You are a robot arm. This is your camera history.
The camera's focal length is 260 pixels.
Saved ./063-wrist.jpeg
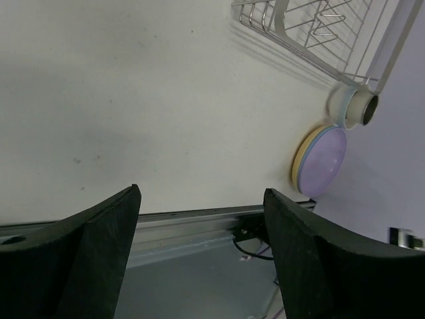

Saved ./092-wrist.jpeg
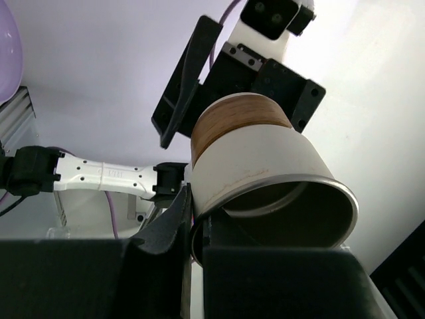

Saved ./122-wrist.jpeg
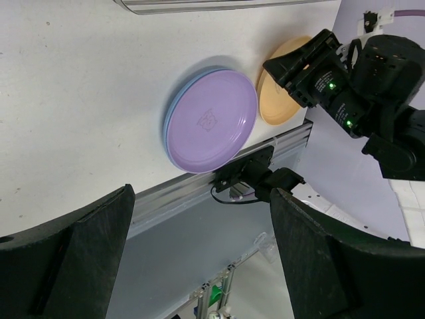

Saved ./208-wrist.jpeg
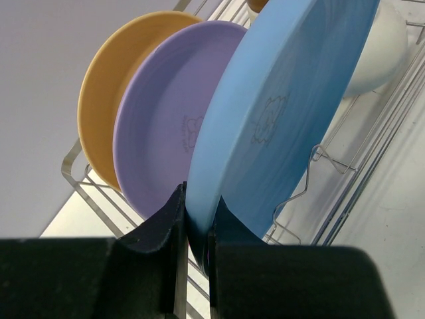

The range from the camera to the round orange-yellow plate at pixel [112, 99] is 24.7 centimetres.
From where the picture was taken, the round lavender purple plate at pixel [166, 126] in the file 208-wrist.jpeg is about 23.6 centimetres away.
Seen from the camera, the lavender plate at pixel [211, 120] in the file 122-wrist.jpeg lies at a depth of 48.9 centimetres.
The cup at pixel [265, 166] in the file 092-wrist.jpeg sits 10.3 centimetres from the camera.
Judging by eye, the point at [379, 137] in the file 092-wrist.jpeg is 101.8 centimetres from the camera.
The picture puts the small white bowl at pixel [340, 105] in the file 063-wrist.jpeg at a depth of 60.6 centimetres.
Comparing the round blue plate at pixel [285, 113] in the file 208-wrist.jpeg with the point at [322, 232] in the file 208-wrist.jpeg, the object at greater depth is the point at [322, 232] in the file 208-wrist.jpeg.
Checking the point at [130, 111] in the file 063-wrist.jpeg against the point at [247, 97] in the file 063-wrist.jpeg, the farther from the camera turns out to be the point at [247, 97] in the file 063-wrist.jpeg.
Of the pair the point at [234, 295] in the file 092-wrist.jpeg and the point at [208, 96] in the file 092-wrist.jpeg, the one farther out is the point at [208, 96] in the file 092-wrist.jpeg.
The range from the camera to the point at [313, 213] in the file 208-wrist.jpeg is 29.2 centimetres.
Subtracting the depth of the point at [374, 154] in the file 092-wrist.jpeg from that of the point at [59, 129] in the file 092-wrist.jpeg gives -30.8 centimetres.
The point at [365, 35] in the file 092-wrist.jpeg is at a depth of 76.0 centimetres.
